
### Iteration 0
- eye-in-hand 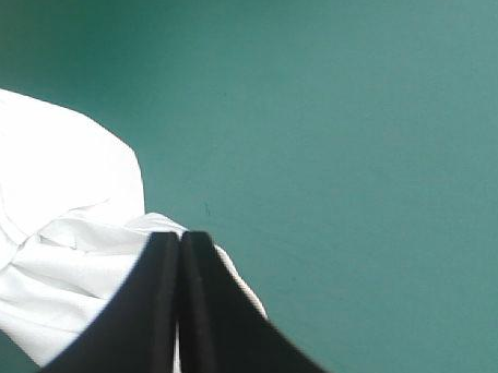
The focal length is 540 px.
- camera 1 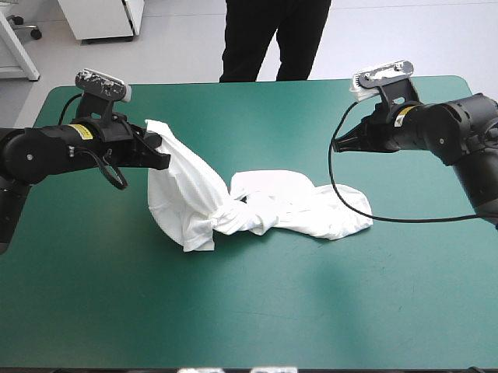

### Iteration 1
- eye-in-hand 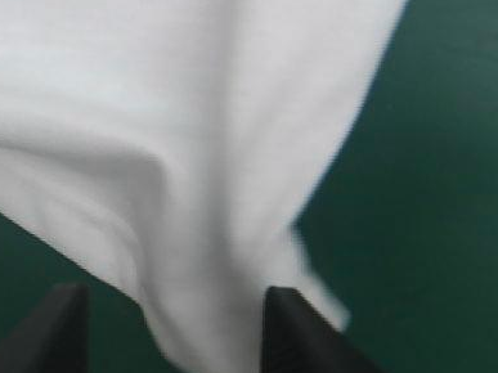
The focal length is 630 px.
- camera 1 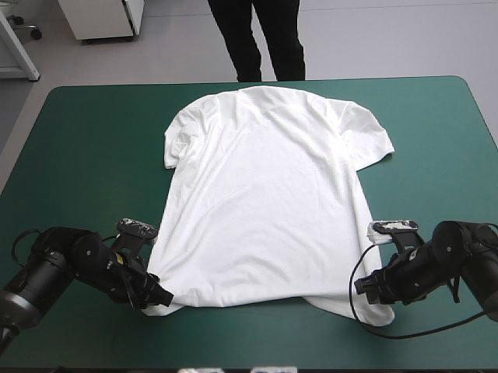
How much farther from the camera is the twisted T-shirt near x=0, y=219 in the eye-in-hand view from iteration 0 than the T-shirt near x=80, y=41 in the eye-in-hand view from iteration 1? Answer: 22.8 centimetres
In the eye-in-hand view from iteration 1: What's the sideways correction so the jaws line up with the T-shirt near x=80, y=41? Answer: left 2.3 centimetres
